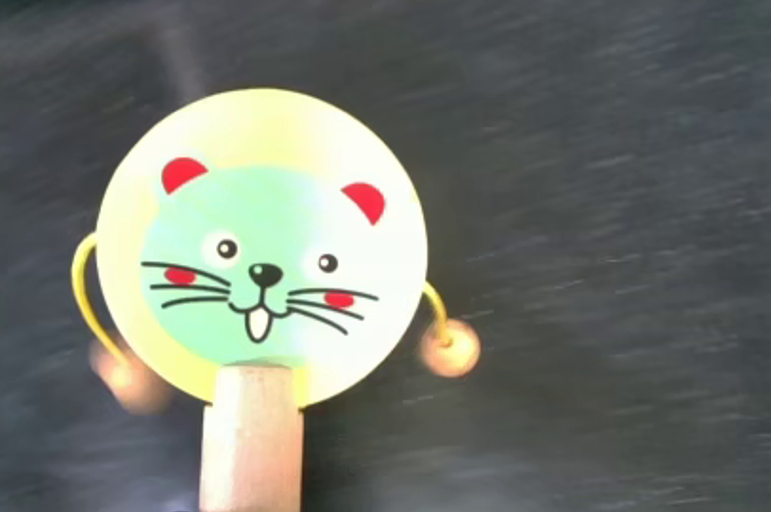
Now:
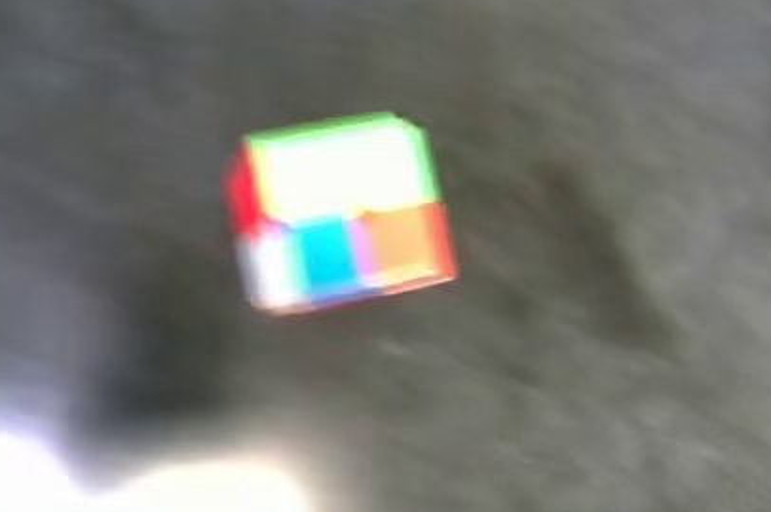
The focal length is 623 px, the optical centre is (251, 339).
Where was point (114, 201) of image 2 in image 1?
out of view
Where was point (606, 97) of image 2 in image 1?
out of view
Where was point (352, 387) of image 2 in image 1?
out of view
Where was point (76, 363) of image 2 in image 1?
out of view
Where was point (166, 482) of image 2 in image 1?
out of view
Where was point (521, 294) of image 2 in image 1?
out of view
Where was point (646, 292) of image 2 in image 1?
out of view
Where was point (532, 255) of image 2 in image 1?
out of view
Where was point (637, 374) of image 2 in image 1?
out of view
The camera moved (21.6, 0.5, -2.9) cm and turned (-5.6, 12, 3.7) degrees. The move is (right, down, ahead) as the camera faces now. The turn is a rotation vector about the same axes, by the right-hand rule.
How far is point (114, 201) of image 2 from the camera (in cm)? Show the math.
Same point in image 1: out of view, so can't triangulate
Depth by eye ≈ 22.5 cm
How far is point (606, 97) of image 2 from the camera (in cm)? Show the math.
Same point in image 1: out of view, so can't triangulate
Depth by eye ≈ 25.0 cm
